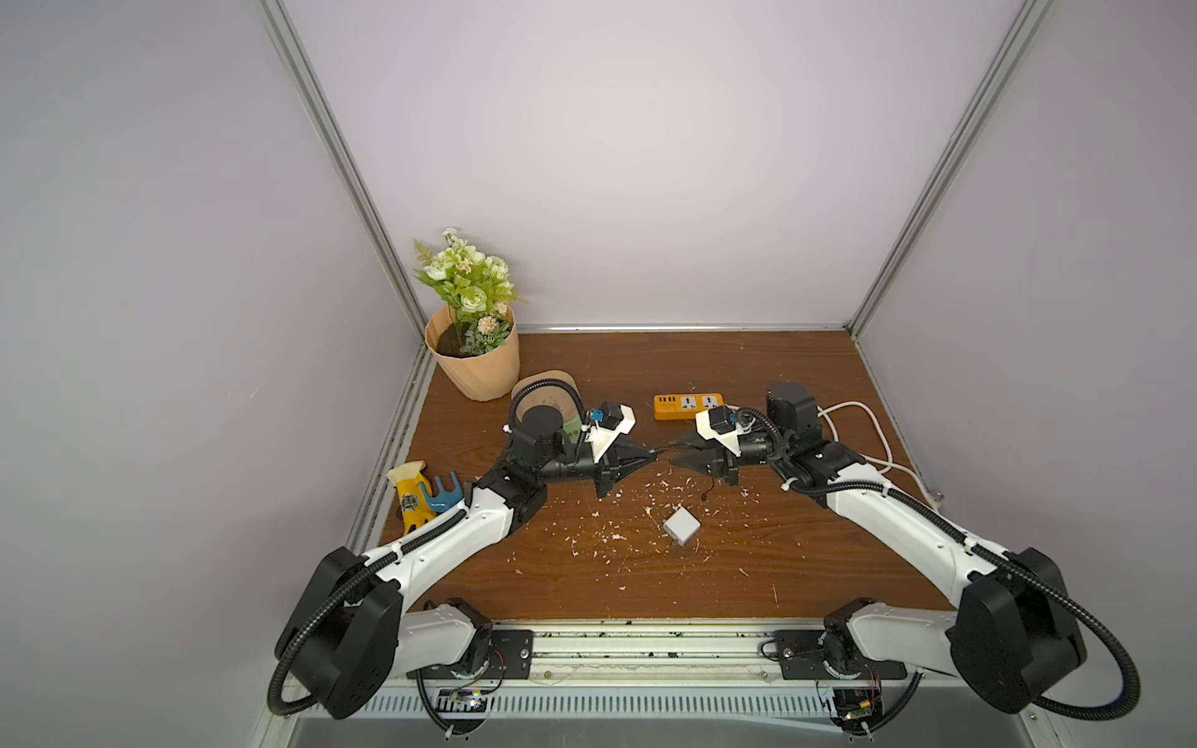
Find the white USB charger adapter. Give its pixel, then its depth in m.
(682, 526), 0.866 m
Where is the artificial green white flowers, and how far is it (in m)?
(478, 290), 0.927 m
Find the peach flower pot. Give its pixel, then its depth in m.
(493, 376), 0.988 m
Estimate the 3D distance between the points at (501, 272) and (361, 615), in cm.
69.2
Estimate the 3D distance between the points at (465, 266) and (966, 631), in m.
0.915
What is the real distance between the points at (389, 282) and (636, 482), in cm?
76.4
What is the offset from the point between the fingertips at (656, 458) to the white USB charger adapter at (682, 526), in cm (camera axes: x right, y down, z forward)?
6.3, 15.8, 14.3
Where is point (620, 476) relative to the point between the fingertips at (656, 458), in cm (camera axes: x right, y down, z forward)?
-5.8, 2.5, -1.6
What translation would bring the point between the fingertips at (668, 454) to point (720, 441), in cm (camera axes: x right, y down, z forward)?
6.4, -3.3, -7.9
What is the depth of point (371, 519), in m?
0.930
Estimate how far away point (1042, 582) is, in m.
0.414
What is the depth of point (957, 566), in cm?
43.9
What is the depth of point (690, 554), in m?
0.855
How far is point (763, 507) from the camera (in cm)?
91.6
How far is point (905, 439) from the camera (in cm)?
106.8
